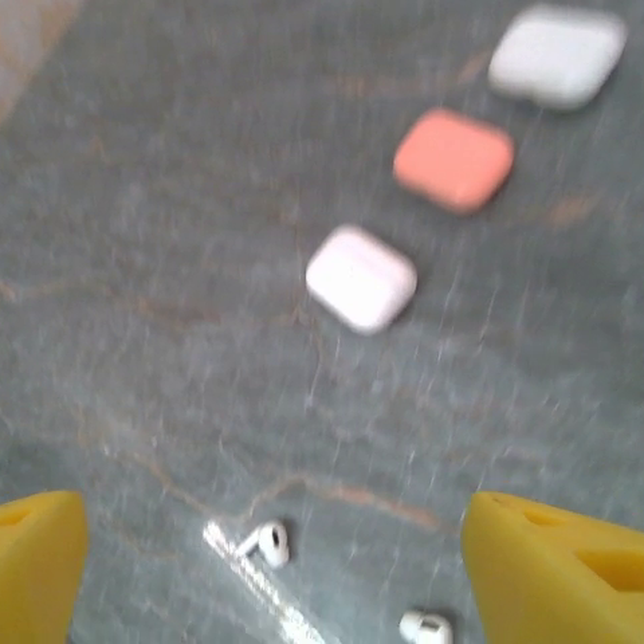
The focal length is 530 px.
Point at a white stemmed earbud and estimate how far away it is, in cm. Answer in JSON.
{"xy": [417, 623], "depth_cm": 22.9}
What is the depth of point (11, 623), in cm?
6.9
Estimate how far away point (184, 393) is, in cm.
33.4
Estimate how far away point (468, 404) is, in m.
0.25
